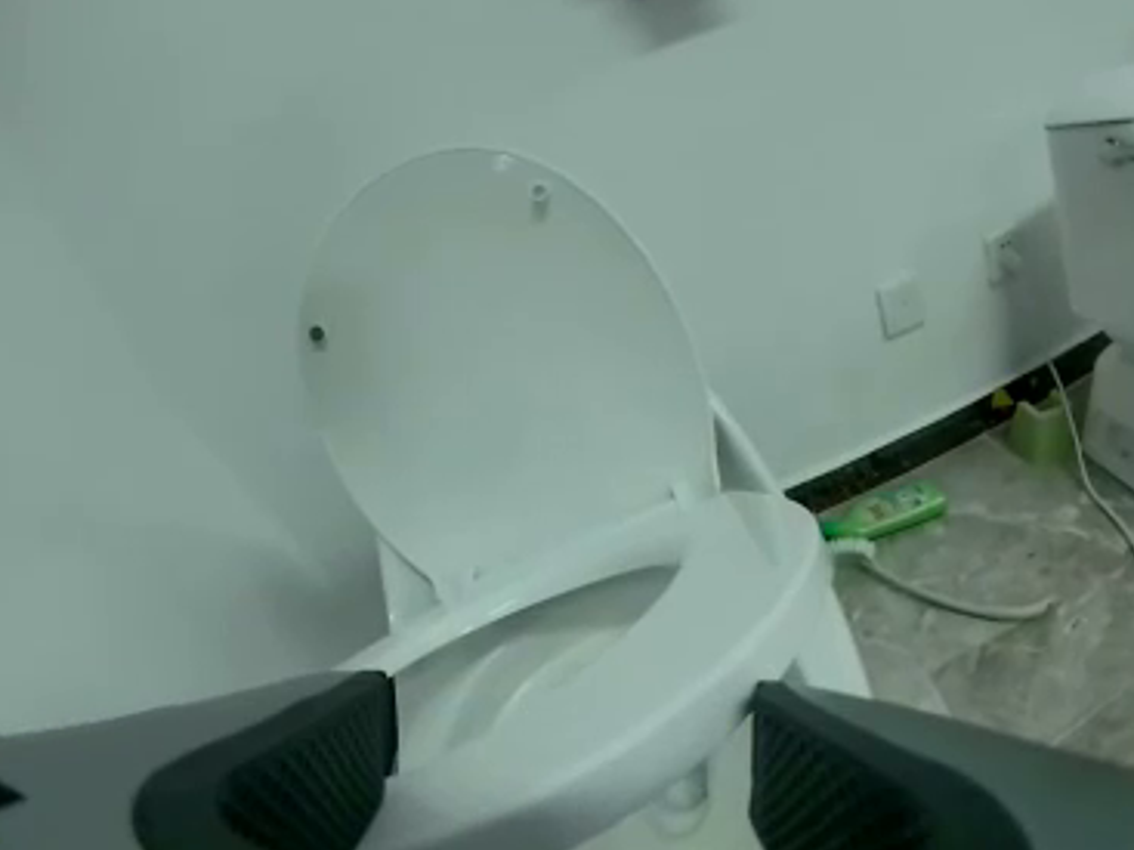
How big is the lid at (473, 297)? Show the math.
Actual size ≈ 38.1 cm
Opposite edges: (425, 159), (559, 542)
Size in the image = √((559 − 425)² + (542 − 159)²) = 406 px
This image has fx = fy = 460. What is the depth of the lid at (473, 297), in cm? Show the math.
Depth = focal length × actual size ÷ size in the image = 460 × 38.1 ÷ 406 = 43.2 cm
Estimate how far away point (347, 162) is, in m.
0.575
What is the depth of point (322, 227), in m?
0.621
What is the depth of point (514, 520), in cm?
46.2
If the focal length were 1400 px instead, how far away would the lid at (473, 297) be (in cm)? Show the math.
Depth = focal length × actual size ÷ size in the image = 1400 × 38.1 ÷ 406 = 131.4 cm
